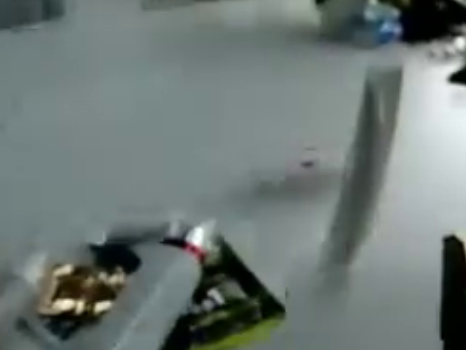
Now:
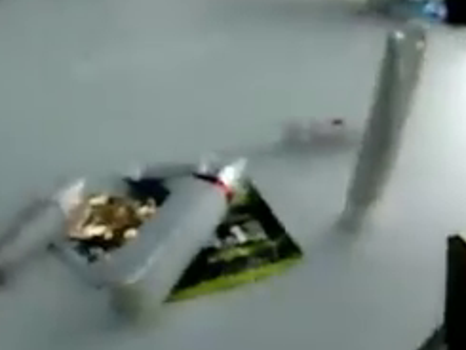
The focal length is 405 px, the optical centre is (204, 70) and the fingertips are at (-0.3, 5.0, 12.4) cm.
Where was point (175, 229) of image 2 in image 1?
[150, 302]
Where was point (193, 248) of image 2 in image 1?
[170, 317]
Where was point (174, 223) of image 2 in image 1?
[147, 296]
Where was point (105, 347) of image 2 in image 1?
out of view
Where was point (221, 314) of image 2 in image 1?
out of view
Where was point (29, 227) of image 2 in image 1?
out of view
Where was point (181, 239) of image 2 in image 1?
[157, 309]
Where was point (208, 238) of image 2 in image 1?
[185, 305]
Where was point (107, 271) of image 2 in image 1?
[82, 348]
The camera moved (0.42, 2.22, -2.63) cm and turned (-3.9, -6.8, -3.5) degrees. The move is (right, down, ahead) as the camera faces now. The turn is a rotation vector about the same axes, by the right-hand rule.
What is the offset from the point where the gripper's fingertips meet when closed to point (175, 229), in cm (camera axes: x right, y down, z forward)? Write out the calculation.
Match in image 1: (150, 302)
Lens distortion: too large to triangulate
Depth by eye ≈ 27.3 cm
Right of the camera ≈ -2.0 cm
Down from the camera ≈ 11.4 cm
Offset = (right, down, depth) - fingertips = (-2.0, 11.4, 27.3) - (-0.3, 5.0, 12.4) = (-1.7, 6.4, 14.9) cm
If I closed now, would that point be between the fingertips? no
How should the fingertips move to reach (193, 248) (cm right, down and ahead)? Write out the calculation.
Match in image 1: (170, 317)
Lens distortion: too large to triangulate
Depth by eye ≈ 27.9 cm
Right of the camera ≈ -0.8 cm
Down from the camera ≈ 13.2 cm
Offset = (right, down, depth) - fingertips = (-0.8, 13.2, 27.9) - (-0.3, 5.0, 12.4) = (-0.5, 8.2, 15.5) cm
If I closed now, would that point be between the fingertips? no
